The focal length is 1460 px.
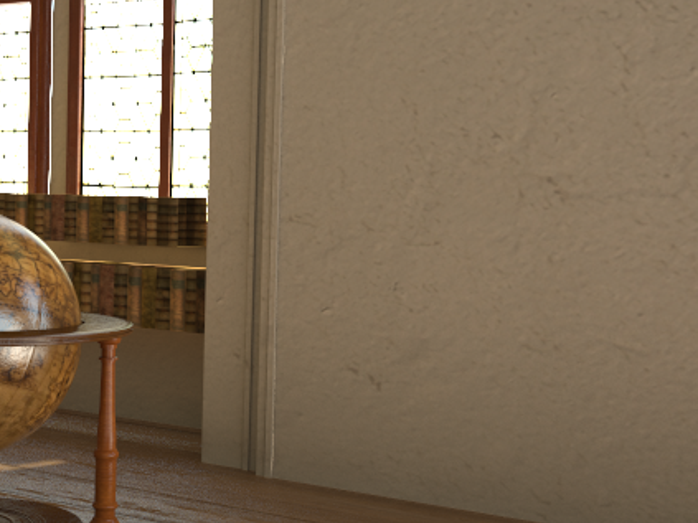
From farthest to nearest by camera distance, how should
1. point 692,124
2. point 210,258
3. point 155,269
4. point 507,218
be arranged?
point 155,269
point 210,258
point 507,218
point 692,124

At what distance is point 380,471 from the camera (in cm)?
724

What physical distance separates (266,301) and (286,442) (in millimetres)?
736

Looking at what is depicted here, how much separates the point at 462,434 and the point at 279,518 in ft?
3.26

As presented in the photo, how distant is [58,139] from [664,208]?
179 inches

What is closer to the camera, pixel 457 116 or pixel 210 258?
pixel 457 116

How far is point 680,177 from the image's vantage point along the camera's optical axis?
6.45 meters

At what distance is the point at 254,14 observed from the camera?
766cm

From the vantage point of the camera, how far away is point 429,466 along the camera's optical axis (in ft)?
23.3

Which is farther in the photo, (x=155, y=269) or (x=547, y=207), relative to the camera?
(x=155, y=269)

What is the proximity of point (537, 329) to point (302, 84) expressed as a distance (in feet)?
5.67

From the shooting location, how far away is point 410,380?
7.15 metres

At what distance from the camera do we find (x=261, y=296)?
759 centimetres

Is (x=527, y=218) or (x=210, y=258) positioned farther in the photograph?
(x=210, y=258)

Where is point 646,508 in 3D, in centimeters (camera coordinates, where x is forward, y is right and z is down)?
(656, 128, 108)

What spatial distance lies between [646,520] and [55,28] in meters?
5.19

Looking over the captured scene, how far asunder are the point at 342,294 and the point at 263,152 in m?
0.91

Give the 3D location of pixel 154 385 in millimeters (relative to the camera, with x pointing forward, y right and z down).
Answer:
(9236, -1236, 789)

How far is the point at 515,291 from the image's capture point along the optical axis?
686 cm

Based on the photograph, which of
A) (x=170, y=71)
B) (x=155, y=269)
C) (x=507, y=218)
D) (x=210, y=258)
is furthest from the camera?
(x=170, y=71)

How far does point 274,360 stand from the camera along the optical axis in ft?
24.8

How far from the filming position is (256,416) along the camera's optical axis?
7726 mm

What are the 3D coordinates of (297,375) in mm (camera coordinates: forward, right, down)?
(7477, -263, 580)
